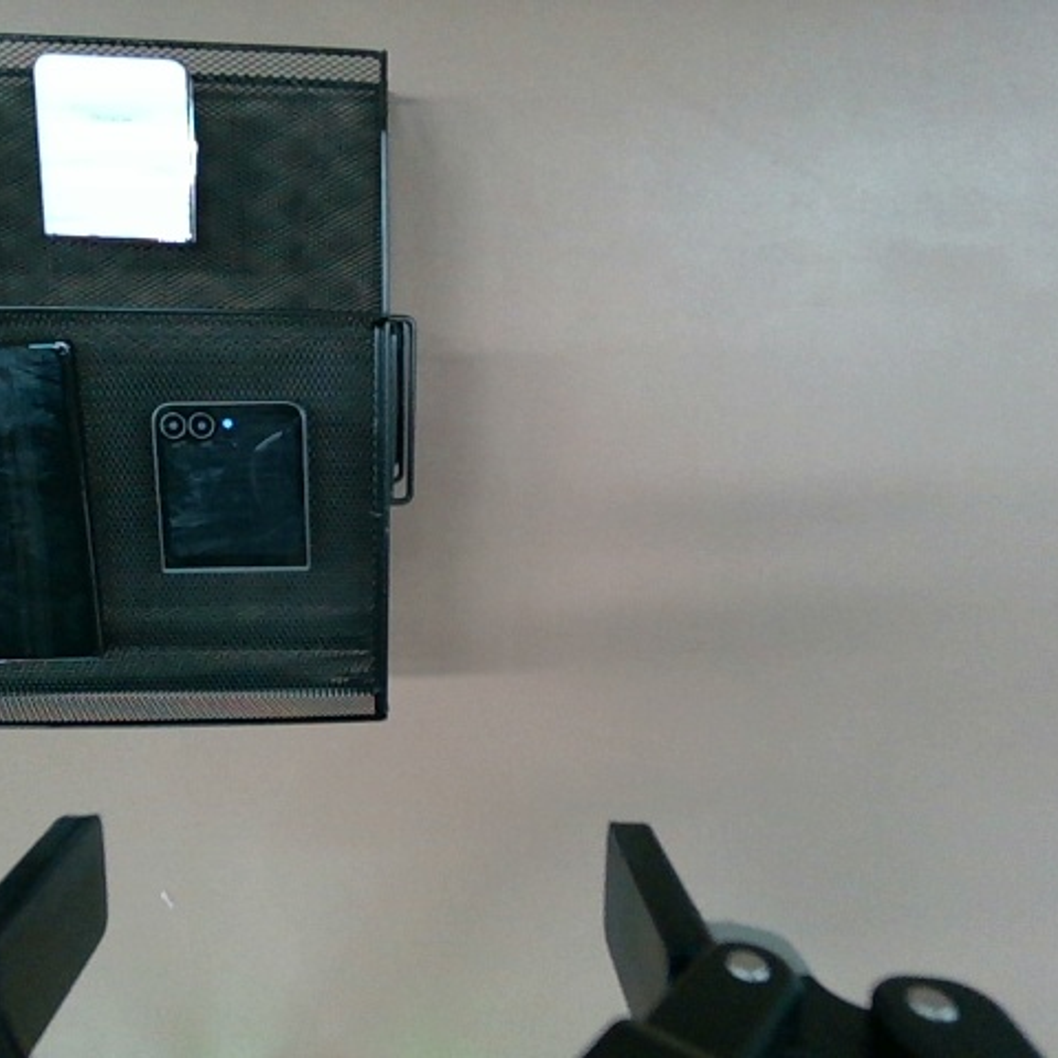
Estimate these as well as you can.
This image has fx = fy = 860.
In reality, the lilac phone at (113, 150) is 7.7 centimeters wide.
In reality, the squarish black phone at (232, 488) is 6.9 centimeters wide.
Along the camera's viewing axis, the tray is 39.0 centimeters out.
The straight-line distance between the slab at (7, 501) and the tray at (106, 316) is 10.0 centimeters.
